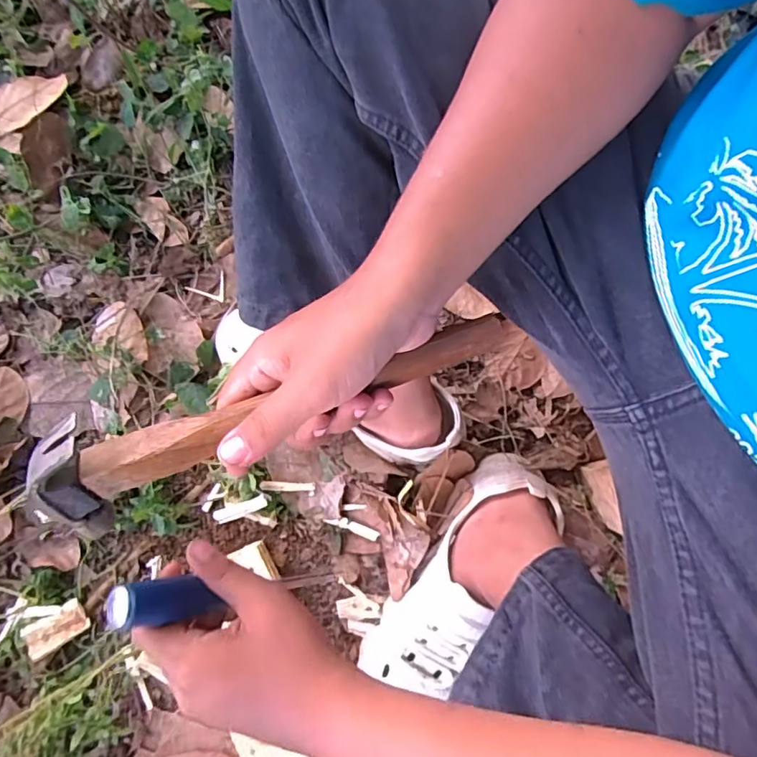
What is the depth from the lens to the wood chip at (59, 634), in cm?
52.3
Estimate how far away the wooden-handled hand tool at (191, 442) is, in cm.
31.2
